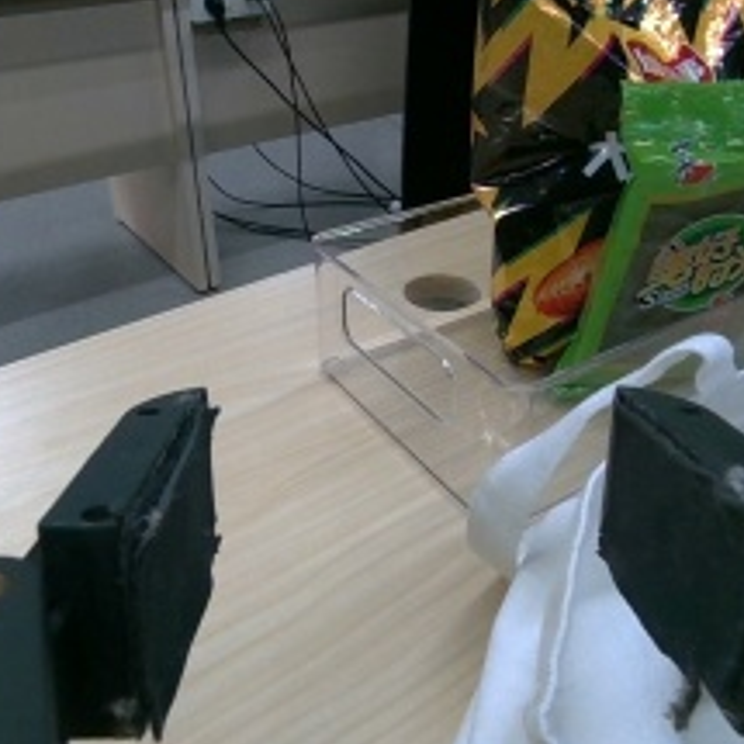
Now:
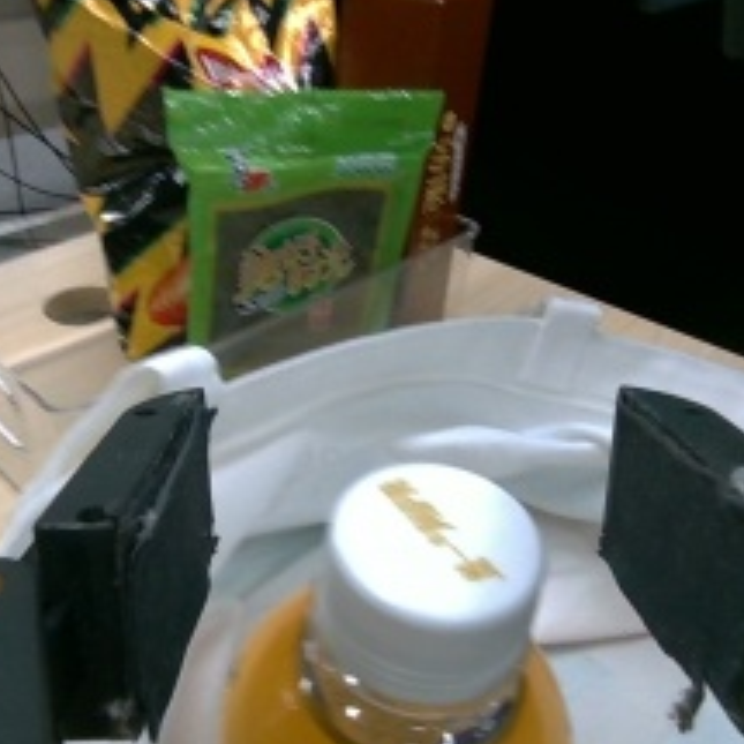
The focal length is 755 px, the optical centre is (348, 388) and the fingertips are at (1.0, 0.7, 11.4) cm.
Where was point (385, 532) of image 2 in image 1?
out of view
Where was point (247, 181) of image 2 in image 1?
[690, 174]
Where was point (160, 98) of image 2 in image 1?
[607, 91]
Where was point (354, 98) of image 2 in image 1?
out of view
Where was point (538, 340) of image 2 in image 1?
out of view
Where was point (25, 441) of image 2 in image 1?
[446, 412]
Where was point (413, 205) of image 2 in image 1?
out of view
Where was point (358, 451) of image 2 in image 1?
out of view
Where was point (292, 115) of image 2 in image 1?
out of view
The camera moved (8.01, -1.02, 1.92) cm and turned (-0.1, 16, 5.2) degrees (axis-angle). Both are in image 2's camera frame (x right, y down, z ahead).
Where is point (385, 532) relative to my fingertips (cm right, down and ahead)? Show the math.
In image 1: out of view, so can't triangulate
Depth ≈ 12.0 cm
Right of the camera = (x - centre x) × depth / focal length = (385 - 348) × 12.0 / 755 = 0.6 cm
Down from the camera = (y - centre y) × depth / focal length = (532 - 388) × 12.0 / 755 = 2.3 cm
From the fingertips = (right, down, depth) - fingertips = (0.6, 2.3, 12.0) - (1.0, 0.7, 11.4) = (-0.4, 1.6, 0.6) cm
Would closing now pinch that exact spot? maybe
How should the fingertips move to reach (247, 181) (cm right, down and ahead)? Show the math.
In image 1: (690, 174)
Lens distortion: small
With the camera's turn undone = (690, 174) rotated by (0.1, -16, -5.2) degrees = (441, 170)
Disparity in x = 441 - 247 = 194 px
Pixels from centre = 441 - 348 = 93 px
Depth = (focal length × move right - pixels from centre × move ahead) / disparity = (755 × 8.01 - 93 × 1.92) / 194 = (6047.55 - 178.56) / 194 = 5868.99 / 194 = 30.3 cm
Right of the camera = (x - centre x) × depth / focal length = (247 - 348) × 30.3 / 755 = -4.1 cm
Down from the camera = (y - centre y) × depth / focal length = (181 - 388) × 30.3 / 755 = -8.3 cm
From the fingertips = (right, down, depth) - fingertips = (-4.1, -8.3, 30.3) - (1.0, 0.7, 11.4) = (-5.1, -9.0, 18.9) cm
Would closing now pinch that exact spot? no
